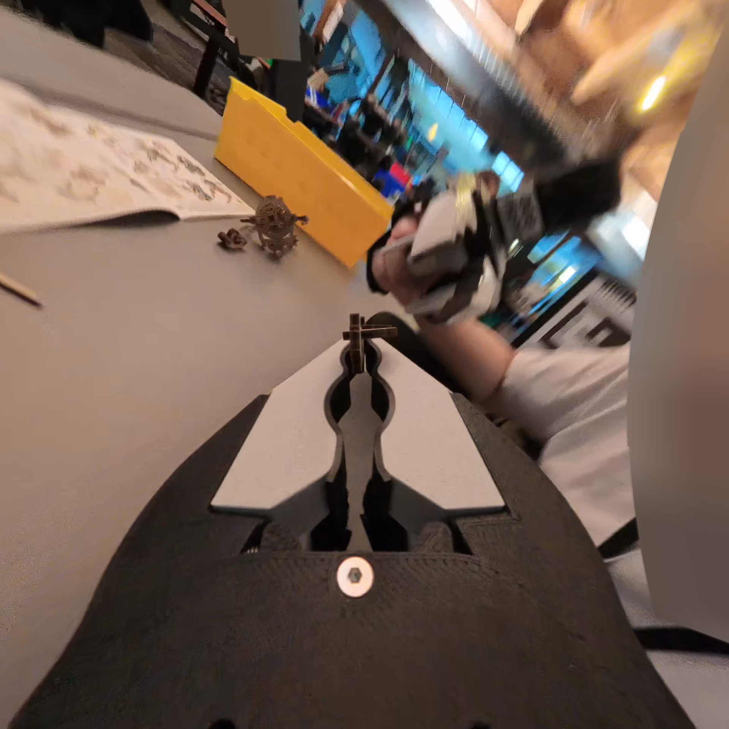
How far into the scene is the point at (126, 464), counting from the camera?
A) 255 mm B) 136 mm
B) 136 mm
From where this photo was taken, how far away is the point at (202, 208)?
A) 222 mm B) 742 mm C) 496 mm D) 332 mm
D) 332 mm
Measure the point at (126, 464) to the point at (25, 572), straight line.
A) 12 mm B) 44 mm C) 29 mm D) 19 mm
B) 44 mm
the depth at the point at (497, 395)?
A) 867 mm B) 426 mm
B) 426 mm
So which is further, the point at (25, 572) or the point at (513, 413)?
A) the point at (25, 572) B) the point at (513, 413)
B) the point at (513, 413)
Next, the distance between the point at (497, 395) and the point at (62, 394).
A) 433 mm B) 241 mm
A) 433 mm
